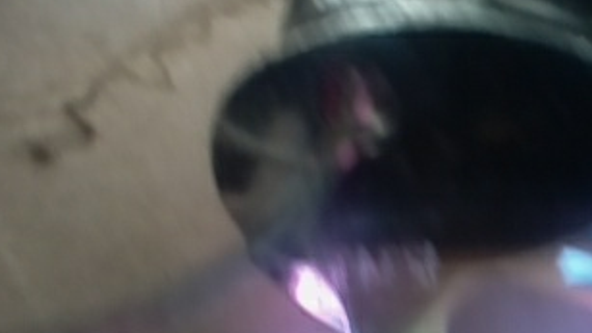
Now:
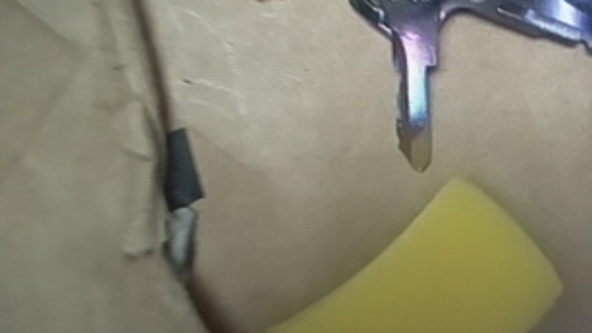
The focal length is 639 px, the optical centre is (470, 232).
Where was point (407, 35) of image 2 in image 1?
moved
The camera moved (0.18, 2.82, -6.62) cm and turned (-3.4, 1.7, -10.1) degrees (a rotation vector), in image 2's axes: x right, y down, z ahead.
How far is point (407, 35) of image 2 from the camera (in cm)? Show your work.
Same point in image 1: it moved, so can't triangulate
Estimated depth ~ 11.4 cm
